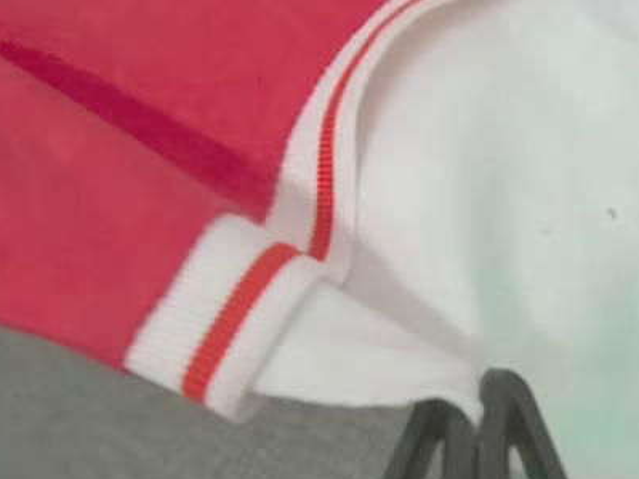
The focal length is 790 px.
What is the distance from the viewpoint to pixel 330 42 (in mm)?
175

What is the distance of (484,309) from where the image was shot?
14.0cm

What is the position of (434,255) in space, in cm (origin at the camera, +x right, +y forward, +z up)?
(2.1, 14.5, -0.3)

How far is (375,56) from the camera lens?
0.160 metres

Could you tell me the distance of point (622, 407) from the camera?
0.429 ft

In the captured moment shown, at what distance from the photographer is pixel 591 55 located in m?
0.151

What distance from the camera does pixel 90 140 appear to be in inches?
6.57

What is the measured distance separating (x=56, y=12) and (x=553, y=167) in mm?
127

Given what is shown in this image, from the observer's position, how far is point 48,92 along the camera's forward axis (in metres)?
0.177

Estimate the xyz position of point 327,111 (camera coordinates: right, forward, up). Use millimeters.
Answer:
(2, 164, 26)

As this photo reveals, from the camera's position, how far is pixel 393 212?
151 millimetres

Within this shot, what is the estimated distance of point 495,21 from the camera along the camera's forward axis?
16.0 cm

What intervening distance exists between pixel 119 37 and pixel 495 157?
9.7 centimetres

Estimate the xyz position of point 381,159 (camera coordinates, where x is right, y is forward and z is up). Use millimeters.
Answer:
(12, 156, 16)

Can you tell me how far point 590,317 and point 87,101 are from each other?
12.3 centimetres
